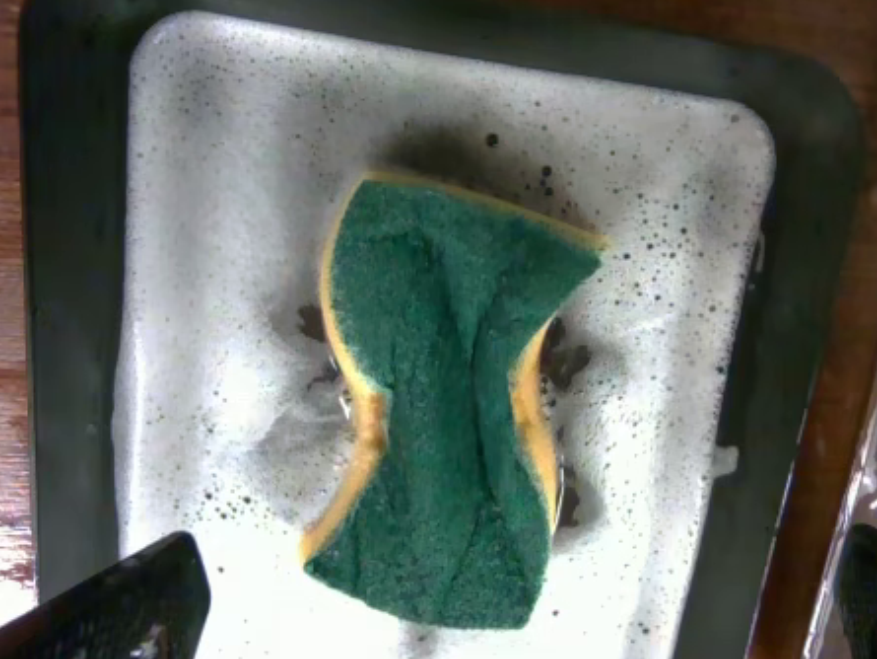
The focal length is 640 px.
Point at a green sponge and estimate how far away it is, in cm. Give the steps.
Pixel: (452, 407)
Endpoints: (402, 618), (473, 194)
Apparent span = √((473 − 402)² + (618 − 194)²) = 430 px
Actual span ≈ 11.1 cm
Depth = focal length × actual span ÷ apparent span = 640 × 11.1 ÷ 430 = 16.5 cm
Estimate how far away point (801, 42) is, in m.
0.191
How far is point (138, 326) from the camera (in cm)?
17.4
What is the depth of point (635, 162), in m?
0.185
